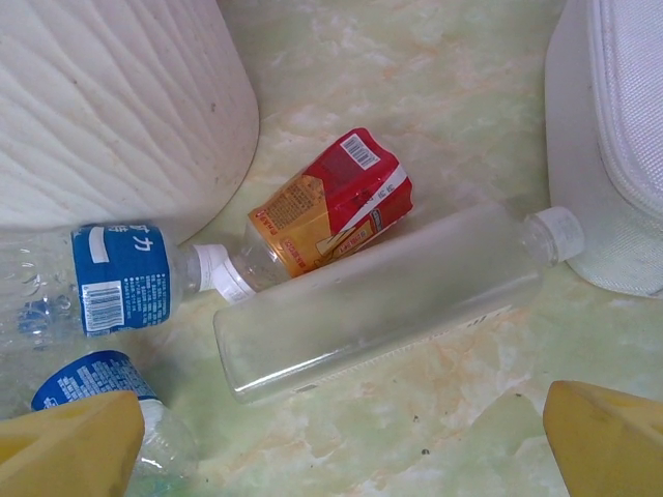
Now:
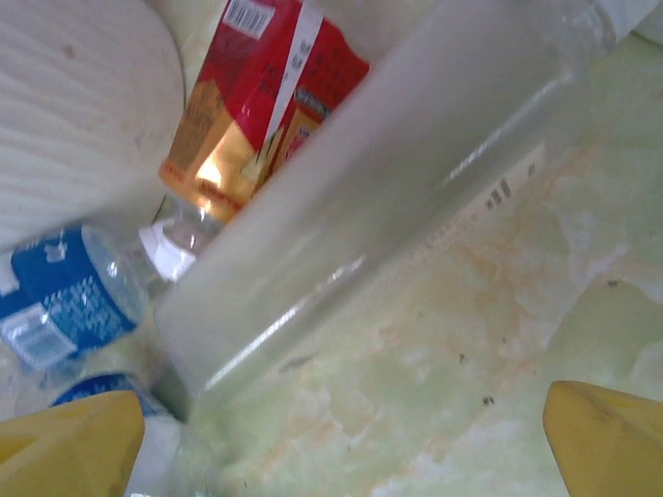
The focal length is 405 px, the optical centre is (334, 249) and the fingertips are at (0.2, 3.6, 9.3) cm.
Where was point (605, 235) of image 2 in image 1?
[521, 365]
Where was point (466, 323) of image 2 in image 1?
[424, 395]
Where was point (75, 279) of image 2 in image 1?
[153, 270]
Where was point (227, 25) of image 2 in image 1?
[343, 149]
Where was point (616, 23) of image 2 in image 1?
[560, 253]
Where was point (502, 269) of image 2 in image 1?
[457, 366]
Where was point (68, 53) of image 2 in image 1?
[212, 108]
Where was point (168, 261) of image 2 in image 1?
[224, 280]
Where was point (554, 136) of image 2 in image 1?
[518, 302]
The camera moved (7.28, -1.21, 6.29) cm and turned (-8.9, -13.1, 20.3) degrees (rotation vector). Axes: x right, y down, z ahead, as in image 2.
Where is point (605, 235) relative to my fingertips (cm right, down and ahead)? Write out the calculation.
Match in image 1: (521, 365)
Lens distortion: small
Without the rotation = (521, 365) rotated by (8.9, 13.1, -20.3) degrees = (665, 215)
Shift in x = 665 - 605 = 60 px
Pixels from centre = 665 - 334 = 331 px
Depth = (focal length * move right - pixels from centre * move ahead) / shift = (405 * 7.28 - 331 * 6.29) / 60 = (2948.4 - 2081.99) / 60 = 866.41 / 60 = 14.4 cm
Right of the camera = (x - centre x) * depth / focal length = (605 - 334) * 14.4 / 405 = 9.6 cm
Down from the camera = (y - centre y) * depth / focal length = (235 - 249) * 14.4 / 405 = -0.5 cm
Offset = (right, down, depth) - fingertips = (9.6, -0.5, 14.4) - (0.2, 3.6, 9.3) = (9.4, -4.1, 5.1) cm
Would closing now pinch that exact spot? no
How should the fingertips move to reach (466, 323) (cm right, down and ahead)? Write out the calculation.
Match in image 1: (424, 395)
Lens distortion: small
Without the rotation = (424, 395) rotated by (8.9, 13.1, -20.3) degrees = (559, 280)
Shift in x = 559 - 466 = 93 px
Pixels from centre = 559 - 334 = 225 px
Depth = (focal length * move right - pixels from centre * move ahead) / shift = (405 * 7.28 - 225 * 6.29) / 93 = (2948.4 - 1415.25) / 93 = 1533.15 / 93 = 16.5 cm
Right of the camera = (x - centre x) * depth / focal length = (466 - 334) * 16.5 / 405 = 5.4 cm
Down from the camera = (y - centre y) * depth / focal length = (323 - 249) * 16.5 / 405 = 3.0 cm
Offset = (right, down, depth) - fingertips = (5.4, 3.0, 16.5) - (0.2, 3.6, 9.3) = (5.2, -0.6, 7.2) cm
Would closing now pinch that exact spot? no
